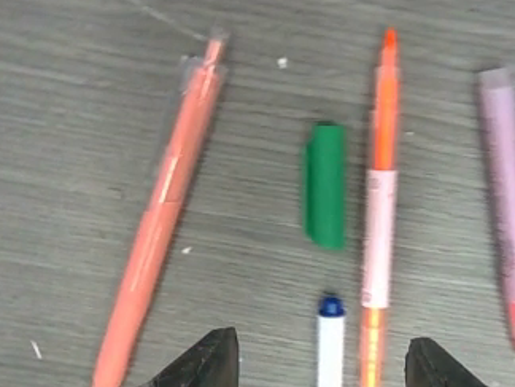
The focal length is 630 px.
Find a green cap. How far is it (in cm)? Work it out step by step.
Position in the image: (325, 185)
Edge pixels: (323, 121), (323, 247)
Apparent span = 247 - 121 = 126 px
Physical span ~ 4.2 cm
Depth = focal length * physical span / apparent span = 630 * 4.2 / 126 = 21.0 cm
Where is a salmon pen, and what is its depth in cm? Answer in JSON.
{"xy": [153, 258], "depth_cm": 21.4}
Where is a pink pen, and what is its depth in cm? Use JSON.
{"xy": [507, 211], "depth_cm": 21.2}
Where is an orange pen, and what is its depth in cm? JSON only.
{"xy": [375, 218], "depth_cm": 21.2}
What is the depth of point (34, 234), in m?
0.220
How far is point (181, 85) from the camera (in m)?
0.206
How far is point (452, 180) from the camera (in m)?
0.218
